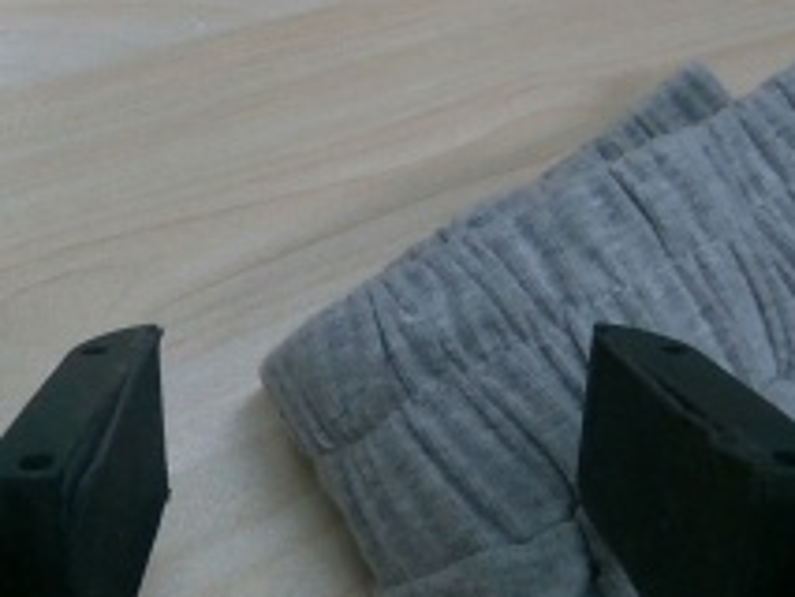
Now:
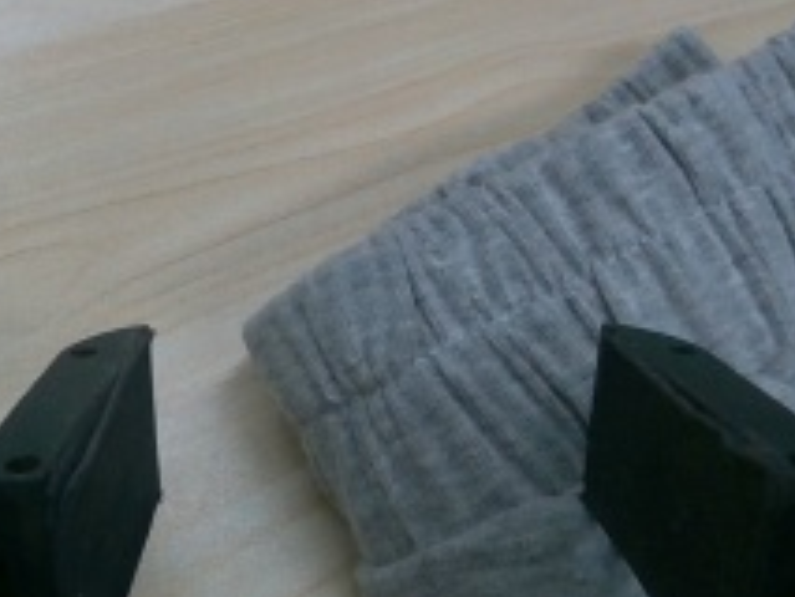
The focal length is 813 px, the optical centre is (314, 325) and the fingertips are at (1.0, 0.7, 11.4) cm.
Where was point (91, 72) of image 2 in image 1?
[129, 99]
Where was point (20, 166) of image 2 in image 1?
[65, 190]
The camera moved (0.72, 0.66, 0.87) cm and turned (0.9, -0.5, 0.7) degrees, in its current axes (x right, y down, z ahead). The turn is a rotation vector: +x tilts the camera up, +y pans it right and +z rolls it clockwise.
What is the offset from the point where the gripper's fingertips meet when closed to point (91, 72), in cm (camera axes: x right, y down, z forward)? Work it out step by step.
Match in image 1: (129, 99)
Lens distortion: small
Without the rotation = (129, 99) rotated by (-0.9, 0.5, -0.7) degrees = (135, 115)
Disparity in x = 135 - 91 = 44 px
Pixels from centre = 135 - 314 = -179 px
Depth = (focal length * move right - pixels from centre * move ahead) / disparity = (813 * 0.72 - (-179) * 0.87) / 44 = (585.36 - (-155.73)) / 44 = 741.09 / 44 = 16.8 cm
Right of the camera = (x - centre x) * depth / focal length = (91 - 314) * 16.8 / 813 = -4.6 cm
Down from the camera = (y - centre y) * depth / focal length = (72 - 325) * 16.8 / 813 = -5.2 cm
From the fingertips = (right, down, depth) - fingertips = (-4.6, -5.2, 16.8) - (1.0, 0.7, 11.4) = (-5.6, -5.9, 5.4) cm
Would closing now pinch that exact spot? no
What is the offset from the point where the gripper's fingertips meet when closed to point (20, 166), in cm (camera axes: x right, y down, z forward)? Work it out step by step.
Match in image 1: (65, 190)
Lens distortion: small
Without the rotation = (65, 190) rotated by (-0.9, 0.5, -0.7) degrees = (72, 206)
Disparity in x = 72 - 20 = 52 px
Pixels from centre = 72 - 314 = -242 px
Depth = (focal length * move right - pixels from centre * move ahead) / disparity = (813 * 0.72 - (-242) * 0.87) / 52 = (585.36 - (-210.54)) / 52 = 795.9 / 52 = 15.3 cm
Right of the camera = (x - centre x) * depth / focal length = (20 - 314) * 15.3 / 813 = -5.5 cm
Down from the camera = (y - centre y) * depth / focal length = (166 - 325) * 15.3 / 813 = -3.0 cm
From the fingertips = (right, down, depth) - fingertips = (-5.5, -3.0, 15.3) - (1.0, 0.7, 11.4) = (-6.5, -3.7, 3.9) cm
Would closing now pinch that exact spot? no
